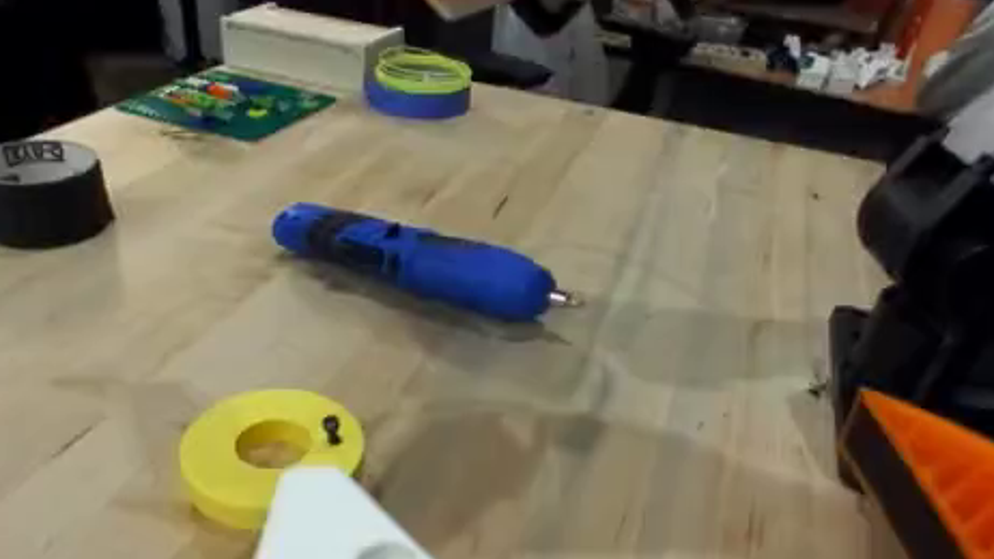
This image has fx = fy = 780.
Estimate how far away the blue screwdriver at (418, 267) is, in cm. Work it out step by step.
Actual span ≈ 4.5 cm
Edges: (411, 294), (428, 230)
Span in pixels = √((428 - 411)² + (294 - 230)²) = 66 px
Distance = focal length × actual span / span in pixels = 780 × 4.5 / 66 = 53.2 cm
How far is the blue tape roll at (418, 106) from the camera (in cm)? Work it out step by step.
Actual span ≈ 11.2 cm
Edges: (367, 94), (468, 107)
Span in pixels = √((468 - 367)² + (107 - 94)²) = 102 px
Distance = focal length × actual span / span in pixels = 780 × 11.2 / 102 = 85.6 cm
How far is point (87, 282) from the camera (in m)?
0.524
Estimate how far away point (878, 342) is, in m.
0.442
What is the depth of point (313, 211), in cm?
56.3
